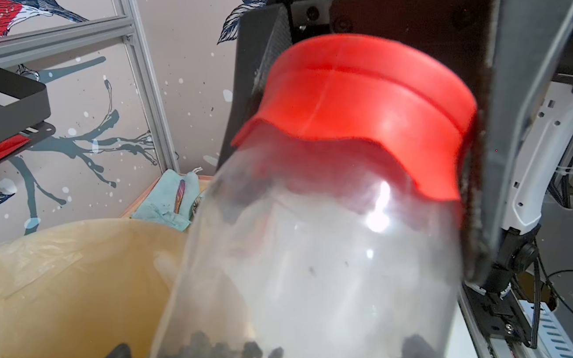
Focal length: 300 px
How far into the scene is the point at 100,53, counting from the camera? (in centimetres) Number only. 64.1
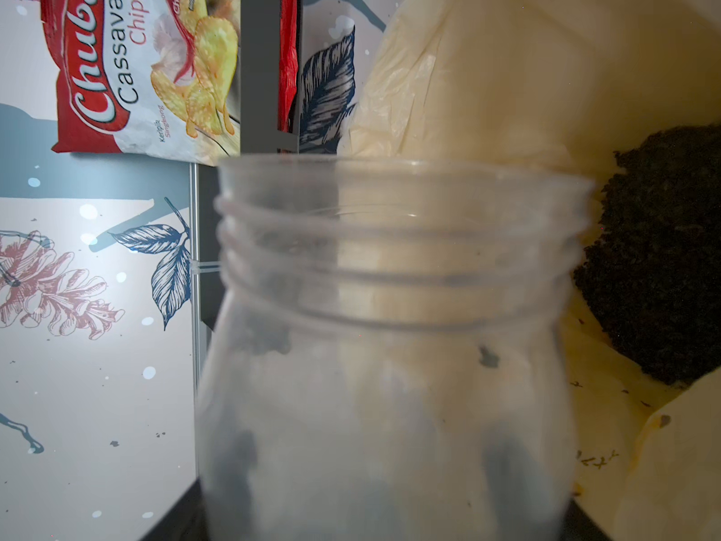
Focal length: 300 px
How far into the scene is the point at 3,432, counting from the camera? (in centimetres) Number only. 37.6
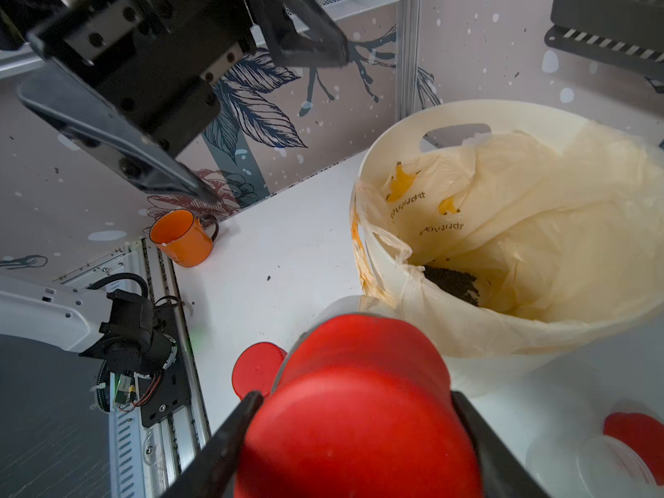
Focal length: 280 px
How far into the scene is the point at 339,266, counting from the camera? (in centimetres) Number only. 57.3
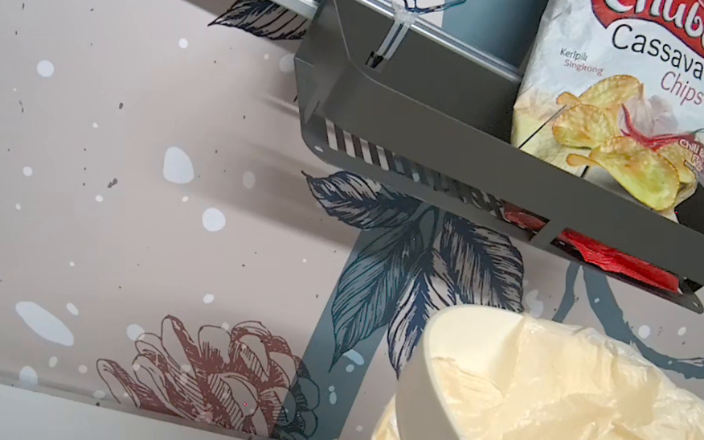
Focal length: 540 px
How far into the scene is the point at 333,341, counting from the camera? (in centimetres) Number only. 61.8
